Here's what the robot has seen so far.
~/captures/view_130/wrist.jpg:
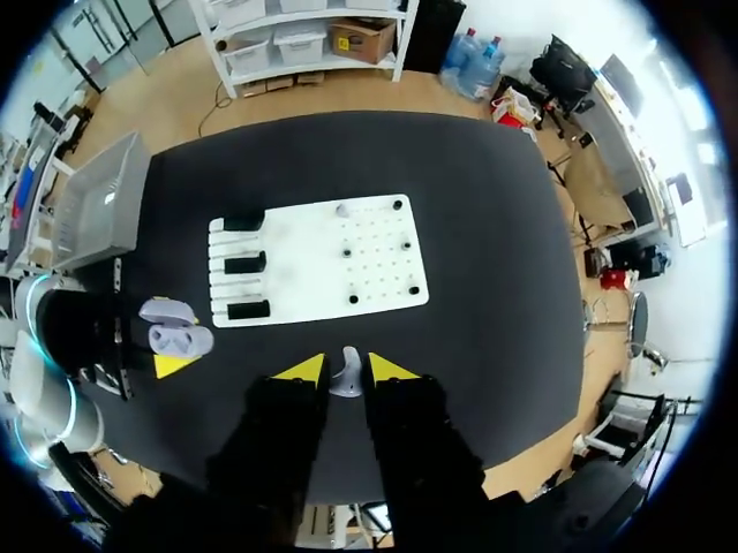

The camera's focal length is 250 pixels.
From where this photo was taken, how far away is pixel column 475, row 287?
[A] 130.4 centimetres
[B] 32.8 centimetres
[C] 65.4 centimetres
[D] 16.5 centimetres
[B] 32.8 centimetres
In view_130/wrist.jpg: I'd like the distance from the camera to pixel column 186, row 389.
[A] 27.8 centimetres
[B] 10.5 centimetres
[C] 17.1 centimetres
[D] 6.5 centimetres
[A] 27.8 centimetres
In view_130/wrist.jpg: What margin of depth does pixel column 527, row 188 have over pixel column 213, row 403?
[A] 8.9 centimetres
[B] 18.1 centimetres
[A] 8.9 centimetres
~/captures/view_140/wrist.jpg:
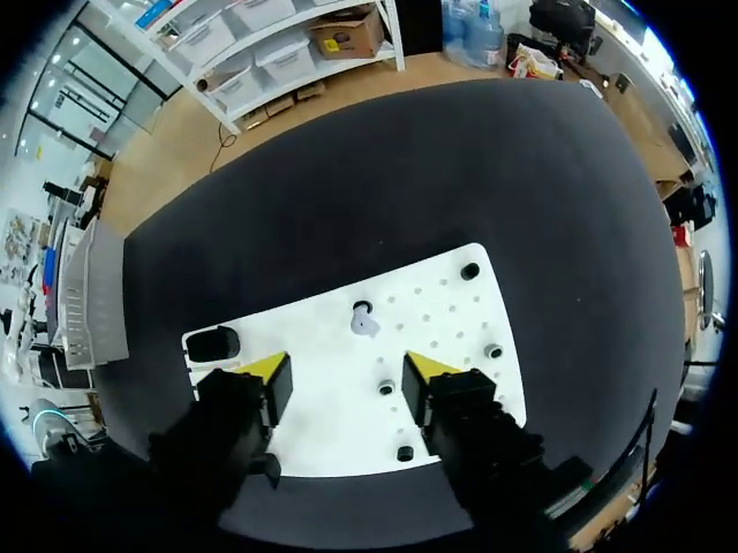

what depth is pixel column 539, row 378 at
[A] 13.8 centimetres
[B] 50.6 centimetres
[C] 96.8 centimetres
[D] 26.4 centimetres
[A] 13.8 centimetres
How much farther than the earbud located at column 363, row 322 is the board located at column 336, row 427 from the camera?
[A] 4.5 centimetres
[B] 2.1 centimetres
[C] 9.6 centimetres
[B] 2.1 centimetres
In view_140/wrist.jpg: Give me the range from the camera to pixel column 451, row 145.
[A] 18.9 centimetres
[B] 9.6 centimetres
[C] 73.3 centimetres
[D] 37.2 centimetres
[A] 18.9 centimetres
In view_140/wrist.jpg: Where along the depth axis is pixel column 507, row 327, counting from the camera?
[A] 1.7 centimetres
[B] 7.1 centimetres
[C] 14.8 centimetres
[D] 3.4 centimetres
[C] 14.8 centimetres
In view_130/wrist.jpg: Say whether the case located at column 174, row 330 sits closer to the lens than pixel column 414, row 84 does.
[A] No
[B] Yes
[B] Yes
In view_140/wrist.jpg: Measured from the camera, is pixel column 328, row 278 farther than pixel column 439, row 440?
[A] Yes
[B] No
[A] Yes
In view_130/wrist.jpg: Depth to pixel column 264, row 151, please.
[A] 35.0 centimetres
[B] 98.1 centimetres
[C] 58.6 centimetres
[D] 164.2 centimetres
[A] 35.0 centimetres
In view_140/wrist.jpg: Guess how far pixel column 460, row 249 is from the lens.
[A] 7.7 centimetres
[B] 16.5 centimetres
[B] 16.5 centimetres
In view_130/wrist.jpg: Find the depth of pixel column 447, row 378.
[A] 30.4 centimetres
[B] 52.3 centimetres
[A] 30.4 centimetres
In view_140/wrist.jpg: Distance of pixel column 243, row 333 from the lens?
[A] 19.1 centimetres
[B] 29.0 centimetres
[A] 19.1 centimetres
